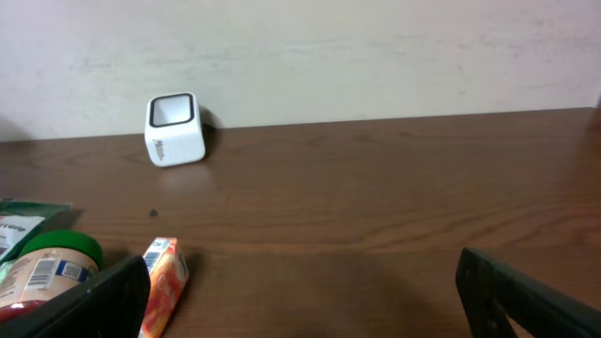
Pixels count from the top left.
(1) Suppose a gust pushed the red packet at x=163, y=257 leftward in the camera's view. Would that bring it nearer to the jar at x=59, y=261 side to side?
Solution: yes
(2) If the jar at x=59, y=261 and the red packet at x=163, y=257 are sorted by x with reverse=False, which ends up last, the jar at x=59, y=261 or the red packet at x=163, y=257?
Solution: the red packet
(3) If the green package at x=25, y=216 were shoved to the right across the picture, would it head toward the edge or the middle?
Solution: the middle
